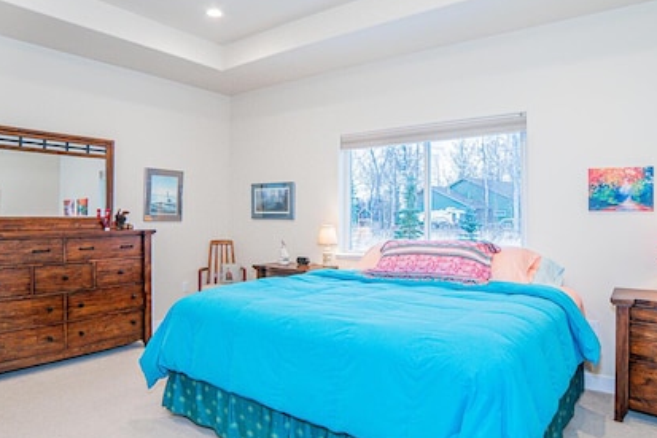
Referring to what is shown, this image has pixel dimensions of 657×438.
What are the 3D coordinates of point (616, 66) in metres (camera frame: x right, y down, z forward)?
(1.99, -1.06, 3.24)

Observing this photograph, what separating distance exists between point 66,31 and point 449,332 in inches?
143

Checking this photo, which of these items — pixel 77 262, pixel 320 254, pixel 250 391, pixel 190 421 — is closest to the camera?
pixel 250 391

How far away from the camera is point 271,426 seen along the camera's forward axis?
2.25m

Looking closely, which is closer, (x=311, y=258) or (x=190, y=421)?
(x=190, y=421)

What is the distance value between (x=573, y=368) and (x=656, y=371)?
630 mm

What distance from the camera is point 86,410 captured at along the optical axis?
2867 millimetres

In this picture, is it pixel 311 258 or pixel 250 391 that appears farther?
pixel 311 258

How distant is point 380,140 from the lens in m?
4.40

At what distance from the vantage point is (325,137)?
187 inches

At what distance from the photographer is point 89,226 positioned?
13.8 ft

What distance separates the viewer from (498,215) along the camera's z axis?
384 centimetres

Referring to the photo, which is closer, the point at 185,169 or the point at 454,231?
the point at 454,231

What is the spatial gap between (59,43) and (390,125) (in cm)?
292

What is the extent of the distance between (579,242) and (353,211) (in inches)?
80.5

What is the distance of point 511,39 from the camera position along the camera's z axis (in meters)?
3.65

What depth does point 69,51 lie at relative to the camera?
4.06m

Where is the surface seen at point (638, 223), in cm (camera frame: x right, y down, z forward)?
(209, 3, 316)

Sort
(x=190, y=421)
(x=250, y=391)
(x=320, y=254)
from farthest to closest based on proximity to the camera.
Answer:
(x=320, y=254) > (x=190, y=421) > (x=250, y=391)

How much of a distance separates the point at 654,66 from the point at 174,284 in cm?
460

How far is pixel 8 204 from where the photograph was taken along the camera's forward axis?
3.75 metres

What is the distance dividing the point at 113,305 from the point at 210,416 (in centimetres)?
192

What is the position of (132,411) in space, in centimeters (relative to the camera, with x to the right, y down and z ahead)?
(-121, 118, 286)
